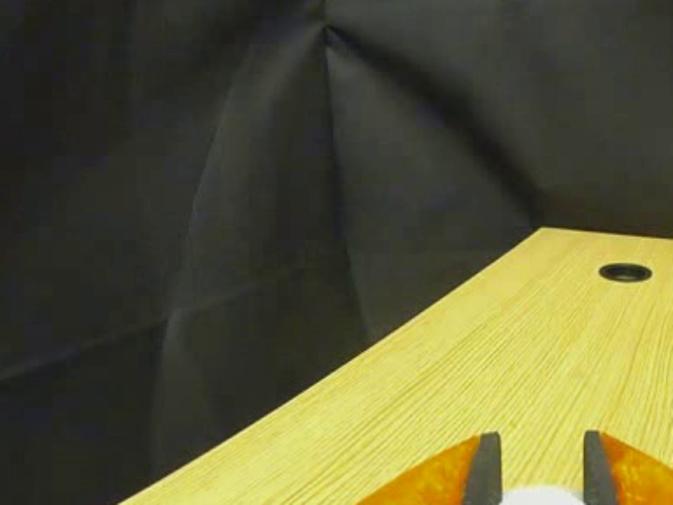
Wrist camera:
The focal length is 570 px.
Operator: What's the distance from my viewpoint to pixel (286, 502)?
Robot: 25.4 centimeters.
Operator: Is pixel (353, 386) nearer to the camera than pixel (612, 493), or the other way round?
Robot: Pixel (612, 493).
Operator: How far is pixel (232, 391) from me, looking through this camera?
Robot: 61.9 centimeters.
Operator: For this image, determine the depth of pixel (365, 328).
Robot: 81.8 centimeters.
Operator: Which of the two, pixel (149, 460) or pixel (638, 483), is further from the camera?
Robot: Pixel (149, 460).
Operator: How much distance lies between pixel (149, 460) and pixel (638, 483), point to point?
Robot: 53.6 centimeters.
